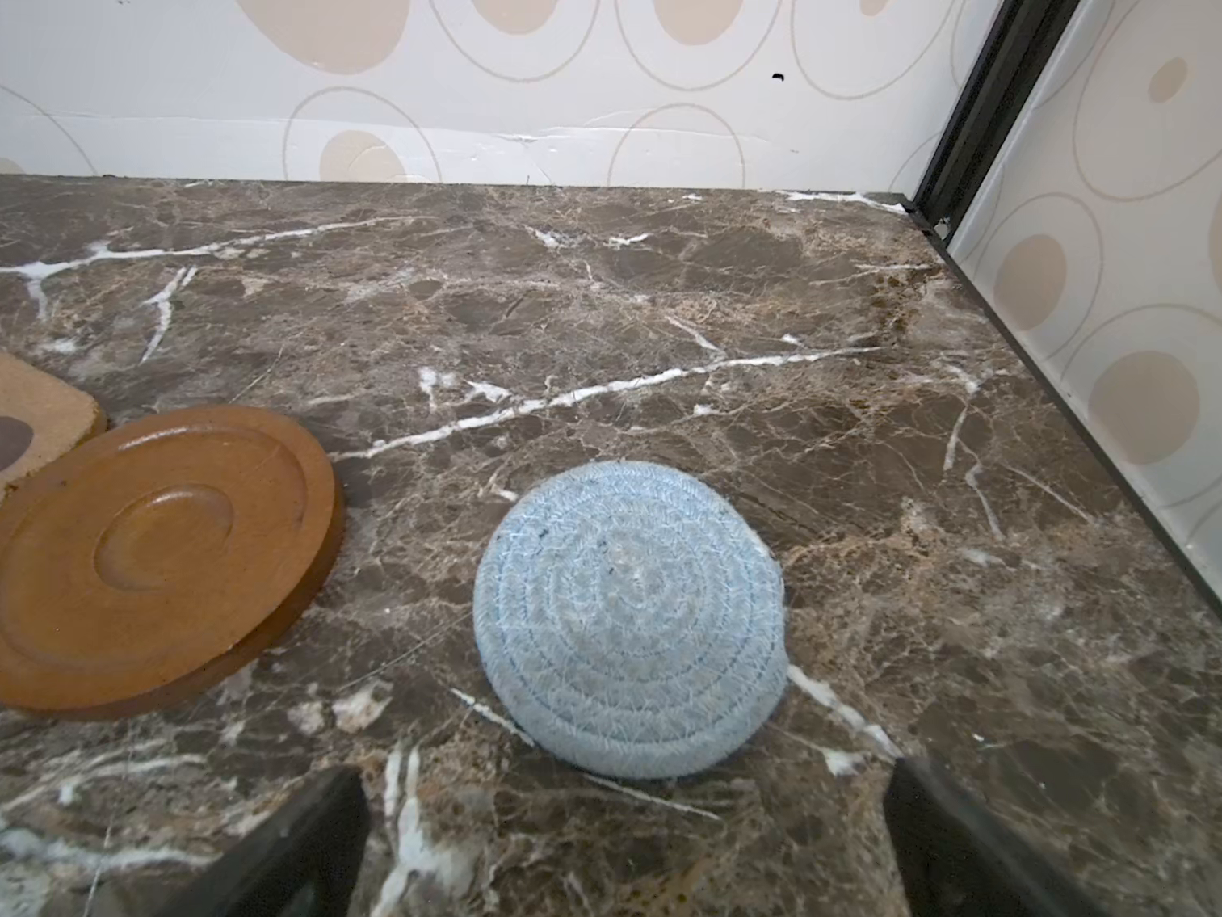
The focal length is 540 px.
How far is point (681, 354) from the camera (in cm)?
26.7
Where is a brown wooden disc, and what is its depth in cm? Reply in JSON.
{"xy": [152, 560], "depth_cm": 18.1}
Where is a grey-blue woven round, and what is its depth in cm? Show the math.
Position in the image: (631, 583)
Endpoints: (619, 462), (639, 778)
Size in the image = sqrt((639 - 619)**2 + (778 - 462)**2) = 317 px
Real size ~ 10.6 cm
Distance from the camera = focal length * real size / size in the image = 540 * 10.6 / 317 = 18.1 cm
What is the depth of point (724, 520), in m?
0.205
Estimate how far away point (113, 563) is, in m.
0.179
